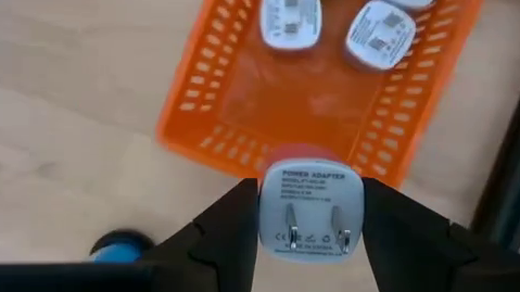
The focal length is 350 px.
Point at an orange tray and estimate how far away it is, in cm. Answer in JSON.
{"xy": [241, 55], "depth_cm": 21.7}
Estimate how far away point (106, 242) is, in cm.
22.3
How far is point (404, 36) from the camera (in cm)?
17.8
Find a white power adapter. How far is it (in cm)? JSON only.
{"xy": [311, 207], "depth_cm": 9.6}
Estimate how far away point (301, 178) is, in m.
0.095
